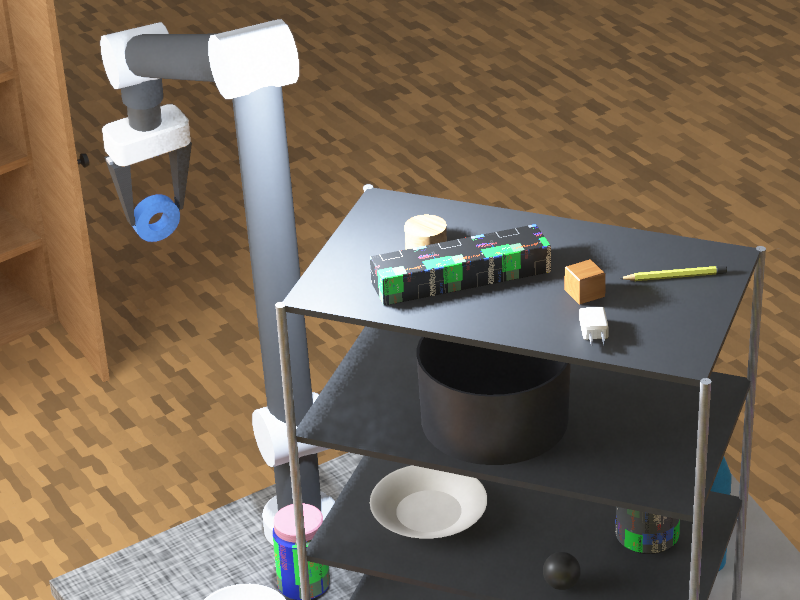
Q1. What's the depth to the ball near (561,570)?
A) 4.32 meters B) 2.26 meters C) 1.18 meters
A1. B)

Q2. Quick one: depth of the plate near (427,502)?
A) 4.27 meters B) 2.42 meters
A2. B)

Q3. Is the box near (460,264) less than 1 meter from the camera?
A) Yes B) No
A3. B)

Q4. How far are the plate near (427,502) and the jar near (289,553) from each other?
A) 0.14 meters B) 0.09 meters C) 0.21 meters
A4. C)

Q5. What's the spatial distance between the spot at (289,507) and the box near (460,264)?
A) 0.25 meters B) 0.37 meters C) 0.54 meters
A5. C)

